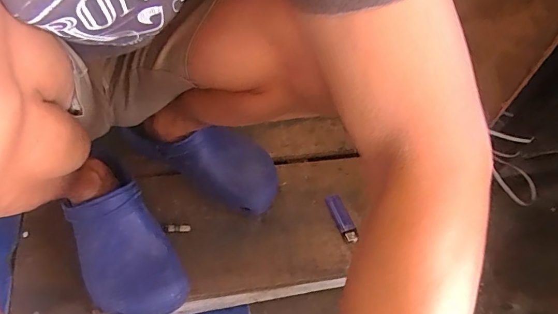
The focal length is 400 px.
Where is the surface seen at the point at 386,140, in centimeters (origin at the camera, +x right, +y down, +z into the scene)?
(5.4, -0.8, 20.3)

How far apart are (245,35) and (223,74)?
4.7 cm

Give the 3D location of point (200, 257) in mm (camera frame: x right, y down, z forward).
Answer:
(-112, 143, 571)

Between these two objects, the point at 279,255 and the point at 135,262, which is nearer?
the point at 135,262

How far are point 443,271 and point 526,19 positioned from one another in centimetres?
36.6

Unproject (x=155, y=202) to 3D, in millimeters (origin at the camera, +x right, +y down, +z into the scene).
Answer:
(-192, 70, 621)

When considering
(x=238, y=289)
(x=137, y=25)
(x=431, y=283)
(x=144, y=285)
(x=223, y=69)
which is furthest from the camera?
(x=238, y=289)

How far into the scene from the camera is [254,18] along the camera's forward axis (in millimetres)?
265

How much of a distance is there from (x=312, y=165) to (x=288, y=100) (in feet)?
1.312

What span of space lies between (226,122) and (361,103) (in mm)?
202

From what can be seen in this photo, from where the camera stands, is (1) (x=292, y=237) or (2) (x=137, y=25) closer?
(2) (x=137, y=25)

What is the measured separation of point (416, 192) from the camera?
0.193 m

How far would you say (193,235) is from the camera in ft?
1.934

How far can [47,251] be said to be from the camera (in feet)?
1.822

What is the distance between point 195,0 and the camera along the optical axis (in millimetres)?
308

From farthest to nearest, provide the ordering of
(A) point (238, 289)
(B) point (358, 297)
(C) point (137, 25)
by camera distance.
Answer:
1. (A) point (238, 289)
2. (C) point (137, 25)
3. (B) point (358, 297)

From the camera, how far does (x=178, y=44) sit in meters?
0.328

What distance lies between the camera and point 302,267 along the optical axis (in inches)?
22.66

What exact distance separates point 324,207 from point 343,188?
48 mm

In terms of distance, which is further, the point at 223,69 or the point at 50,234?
the point at 50,234

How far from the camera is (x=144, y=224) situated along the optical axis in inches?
20.17

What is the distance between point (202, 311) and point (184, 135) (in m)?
0.260

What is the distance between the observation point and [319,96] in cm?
27.3
